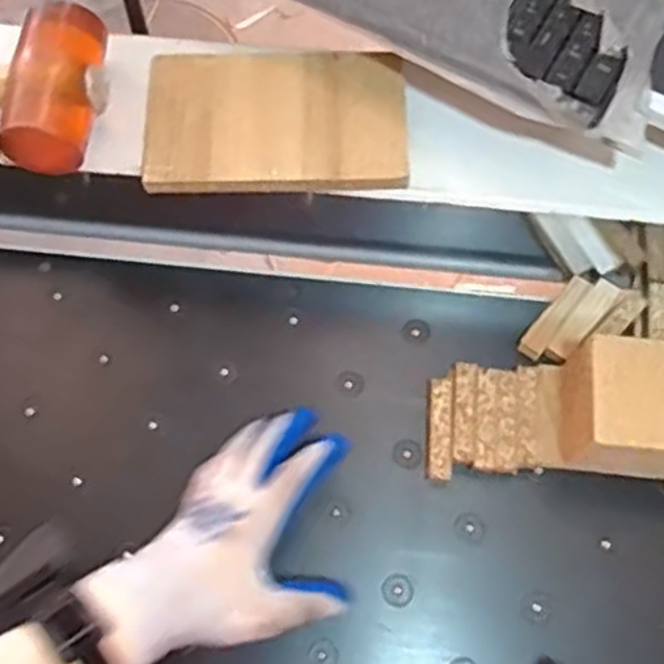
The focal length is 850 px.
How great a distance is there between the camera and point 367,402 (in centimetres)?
66.1

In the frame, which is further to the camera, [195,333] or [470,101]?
[195,333]

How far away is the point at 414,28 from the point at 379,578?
1.250ft

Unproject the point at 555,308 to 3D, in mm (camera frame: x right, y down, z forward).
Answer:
(174, -19, 673)

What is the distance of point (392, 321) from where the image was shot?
679mm

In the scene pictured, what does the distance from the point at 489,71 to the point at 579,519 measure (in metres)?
0.328

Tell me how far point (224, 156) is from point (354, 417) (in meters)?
0.221

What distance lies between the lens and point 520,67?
535 mm

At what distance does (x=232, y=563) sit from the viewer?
0.529 m

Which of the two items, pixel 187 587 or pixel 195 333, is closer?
pixel 187 587

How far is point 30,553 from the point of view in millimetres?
522

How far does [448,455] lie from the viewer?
631mm

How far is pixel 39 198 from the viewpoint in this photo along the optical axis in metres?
0.724

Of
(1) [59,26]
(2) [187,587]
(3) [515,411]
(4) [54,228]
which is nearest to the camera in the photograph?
(2) [187,587]

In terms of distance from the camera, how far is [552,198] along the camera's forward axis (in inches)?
23.58

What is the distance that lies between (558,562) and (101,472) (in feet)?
1.127

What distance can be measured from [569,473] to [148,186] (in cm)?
37.1

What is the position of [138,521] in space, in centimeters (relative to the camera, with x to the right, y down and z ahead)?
(-14.7, 14.3, 64.1)

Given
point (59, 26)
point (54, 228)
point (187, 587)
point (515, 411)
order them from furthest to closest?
1. point (54, 228)
2. point (515, 411)
3. point (59, 26)
4. point (187, 587)

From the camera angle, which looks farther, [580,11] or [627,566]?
[627,566]

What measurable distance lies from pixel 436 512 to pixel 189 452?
0.192 m

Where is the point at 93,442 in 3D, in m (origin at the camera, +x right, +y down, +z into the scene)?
(-0.185, 0.085, 0.651)

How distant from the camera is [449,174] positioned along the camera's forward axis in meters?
0.595
